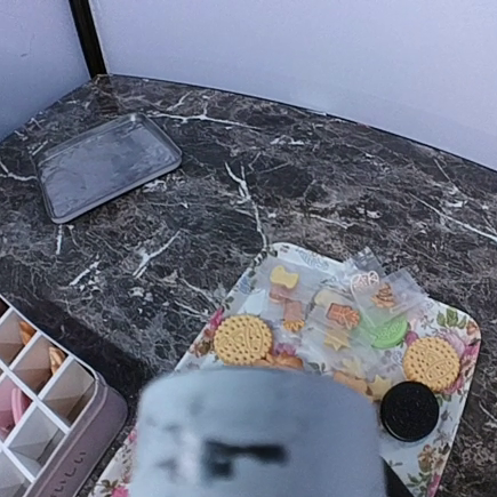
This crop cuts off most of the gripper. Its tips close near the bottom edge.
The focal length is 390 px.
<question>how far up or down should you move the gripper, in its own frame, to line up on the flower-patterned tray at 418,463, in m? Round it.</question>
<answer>It's 0.15 meters down in the gripper's frame.</answer>
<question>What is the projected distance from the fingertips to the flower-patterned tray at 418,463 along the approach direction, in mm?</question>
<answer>Approximately 106 millimeters.</answer>
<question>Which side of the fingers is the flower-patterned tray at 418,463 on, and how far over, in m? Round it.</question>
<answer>It comes to 0.10 meters right.</answer>
